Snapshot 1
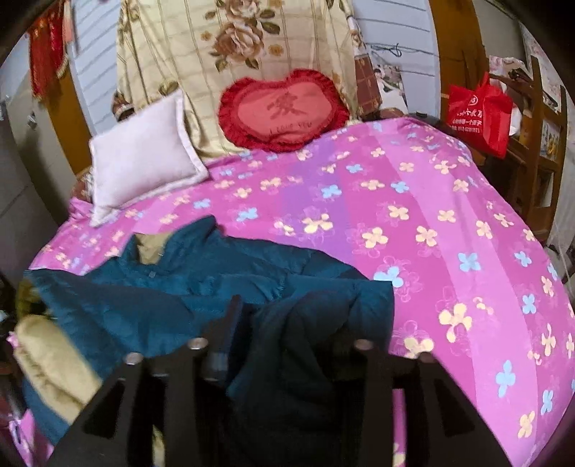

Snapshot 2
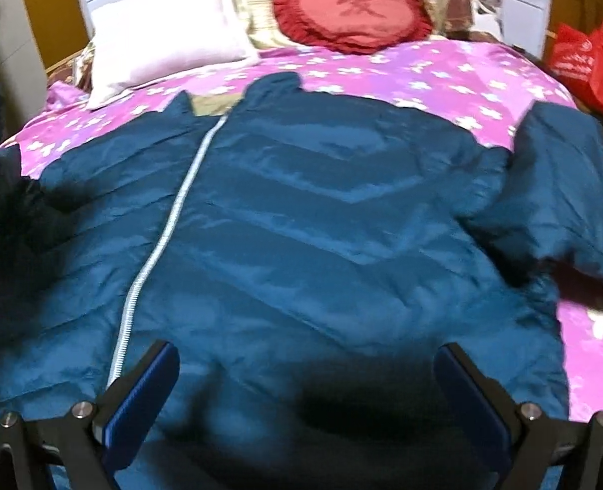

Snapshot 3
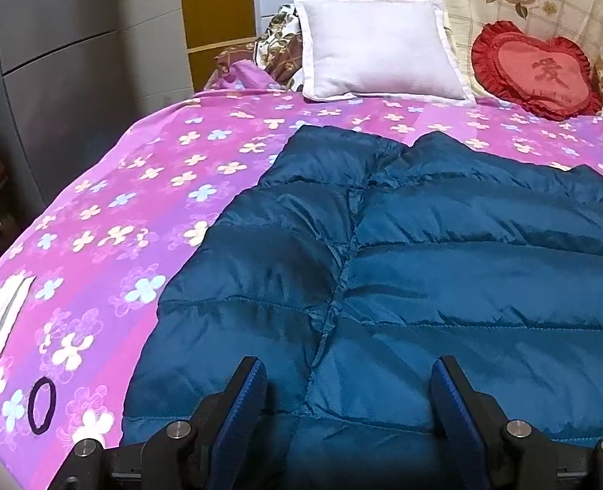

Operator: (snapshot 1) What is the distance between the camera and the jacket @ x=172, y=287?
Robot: 21.7 cm
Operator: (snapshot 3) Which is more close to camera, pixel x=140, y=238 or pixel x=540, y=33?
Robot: Pixel x=140, y=238
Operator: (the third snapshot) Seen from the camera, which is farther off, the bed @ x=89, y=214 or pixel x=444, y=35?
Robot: Pixel x=444, y=35
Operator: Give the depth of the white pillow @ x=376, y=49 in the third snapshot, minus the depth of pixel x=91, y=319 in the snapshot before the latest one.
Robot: 52.6 cm
